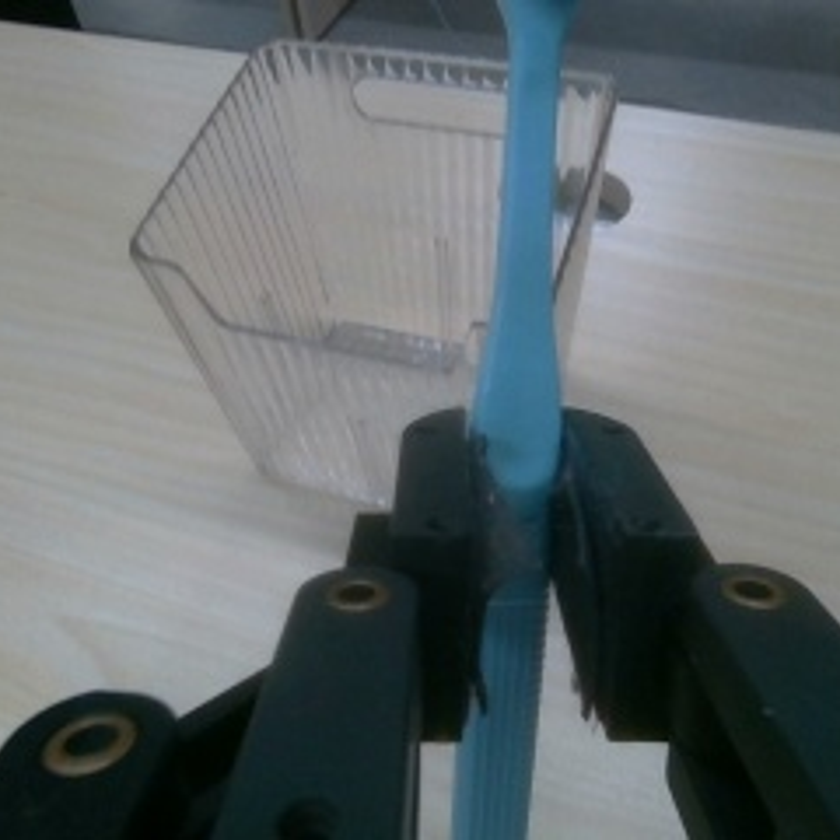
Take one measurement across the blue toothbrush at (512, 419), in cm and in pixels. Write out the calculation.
Actual size ≈ 1.1 cm
Edge pixels: (470, 418), (561, 422)
Apparent size = sqrt((561 - 470)^2 + (422 - 418)^2) = 91 px
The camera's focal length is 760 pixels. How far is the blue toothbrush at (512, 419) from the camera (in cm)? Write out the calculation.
Depth = focal length * actual size / apparent size = 760 * 1.1 / 91 = 9.2 cm
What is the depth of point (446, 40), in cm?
170.8
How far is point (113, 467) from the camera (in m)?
0.28
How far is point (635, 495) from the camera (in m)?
0.08
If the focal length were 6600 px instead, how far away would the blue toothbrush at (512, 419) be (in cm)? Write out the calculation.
Depth = focal length * actual size / apparent size = 6600 * 1.1 / 91 = 79.8 cm
